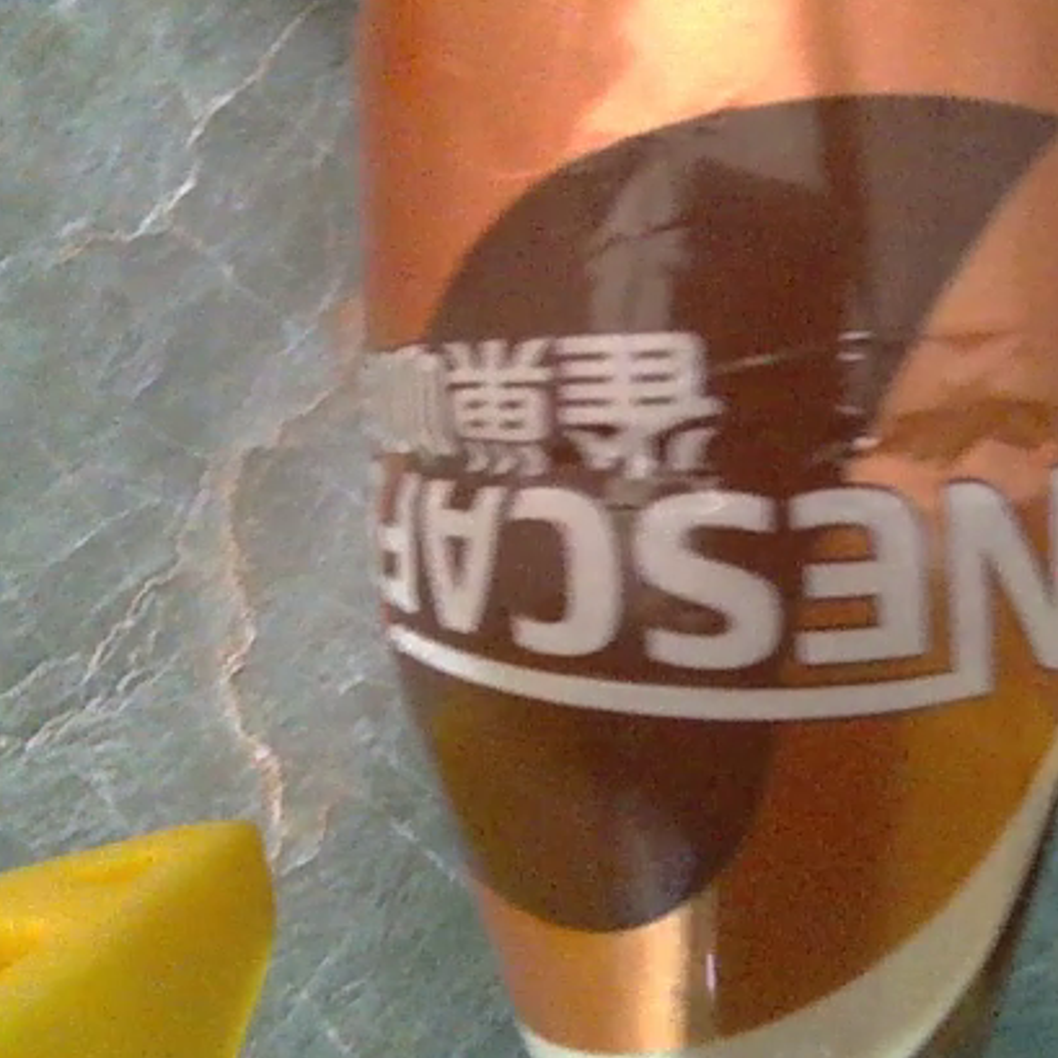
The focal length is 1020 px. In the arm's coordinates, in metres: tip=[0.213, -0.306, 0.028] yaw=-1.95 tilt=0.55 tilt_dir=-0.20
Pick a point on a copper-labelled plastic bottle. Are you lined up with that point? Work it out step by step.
Copper-labelled plastic bottle: at (733, 495)
Where the gripper would land: (680, 847)
Error right in the image: about 0.008 m
Error up in the image: about 0.030 m
Image right, in the arm's axes = (cos(yaw), sin(yaw)) = (cos(-1.95), sin(-1.95)) = (-0.370, -0.929)
Image up, in the arm's axes = (-sin(yaw), cos(yaw)) = (0.929, -0.370)
Move = error right * image right + error up * image up = 0.008 * (-0.370, -0.929) + 0.030 * (0.929, -0.370) = (0.025, -0.019) m
Goal = tip + move = (0.213, -0.306) + (0.025, -0.019) = (0.238, -0.325) m
Length of the move = sqrt(0.025^2 + (-0.019)^2) = 0.031 m
Lined up (within 0.02 m)? 0.031 >= 0.02, so no
